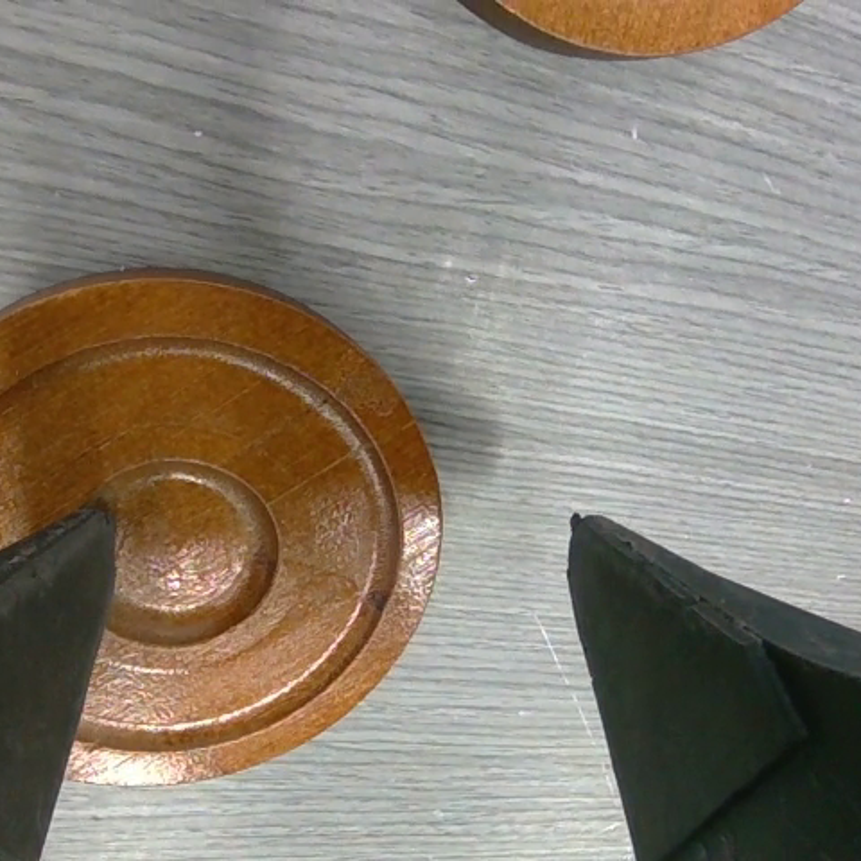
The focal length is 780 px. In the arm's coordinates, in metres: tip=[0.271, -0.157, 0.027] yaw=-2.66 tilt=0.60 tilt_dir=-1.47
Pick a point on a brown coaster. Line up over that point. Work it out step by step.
Brown coaster: pixel (158, 393)
Spot straight below the gripper: (334, 520)
Error right in the image ≈ -0.032 m
Error up in the image ≈ 0.027 m
Image right, in the arm's axes = (cos(yaw), sin(yaw)) = (cos(-2.66), sin(-2.66)) = (-0.886, -0.463)
Image up, in the arm's axes = (-sin(yaw), cos(yaw)) = (0.463, -0.886)
Move = error right · image right + error up · image up = -0.032 · (-0.886, -0.463) + 0.027 · (0.463, -0.886) = (0.041, -0.009) m
Target = tip + move = (0.271, -0.157) + (0.041, -0.009) = (0.312, -0.166) m
Distance to move = √(0.041² + (-0.009)²) = 0.042 m
Lined up already (within 0.02 m)? 0.042 ≥ 0.02, so no
